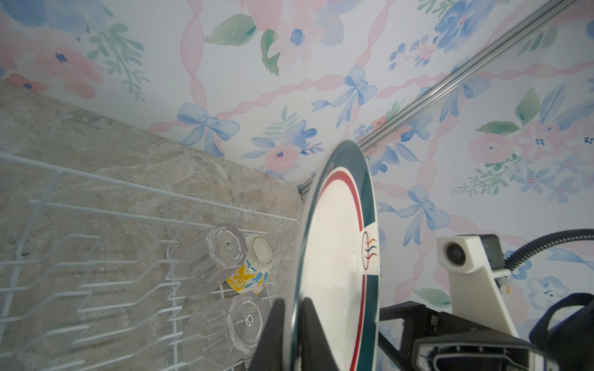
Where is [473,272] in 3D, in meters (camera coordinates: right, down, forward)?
(0.171, 0.072, 0.195)

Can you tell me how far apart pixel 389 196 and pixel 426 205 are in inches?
4.50

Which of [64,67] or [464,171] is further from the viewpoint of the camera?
[464,171]

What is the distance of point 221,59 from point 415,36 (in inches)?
18.22

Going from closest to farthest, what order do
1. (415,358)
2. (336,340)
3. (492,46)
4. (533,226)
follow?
1. (415,358)
2. (336,340)
3. (533,226)
4. (492,46)

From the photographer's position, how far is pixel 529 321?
0.495 m

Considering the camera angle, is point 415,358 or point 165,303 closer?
point 415,358

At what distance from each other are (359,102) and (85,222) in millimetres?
659

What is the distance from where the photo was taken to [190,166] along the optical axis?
1.551 feet

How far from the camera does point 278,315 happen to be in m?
0.080

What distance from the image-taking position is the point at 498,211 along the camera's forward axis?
0.560 meters

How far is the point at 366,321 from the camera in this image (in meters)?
0.189

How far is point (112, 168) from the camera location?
341mm

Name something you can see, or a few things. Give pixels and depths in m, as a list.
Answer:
- yellow-blue patterned bowl (254, 273): 0.371 m

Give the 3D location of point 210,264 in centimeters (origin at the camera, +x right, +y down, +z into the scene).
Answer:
(-10.9, 9.3, 27.7)

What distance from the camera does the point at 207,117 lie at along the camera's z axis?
47.8 centimetres

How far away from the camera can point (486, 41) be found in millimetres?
597

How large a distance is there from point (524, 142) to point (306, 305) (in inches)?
31.01
